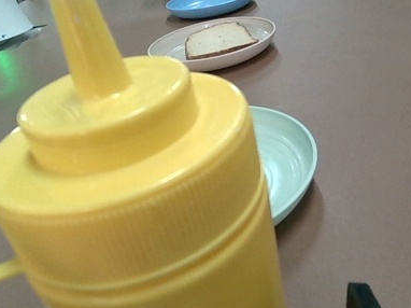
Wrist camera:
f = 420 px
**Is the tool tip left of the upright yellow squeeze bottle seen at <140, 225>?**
no

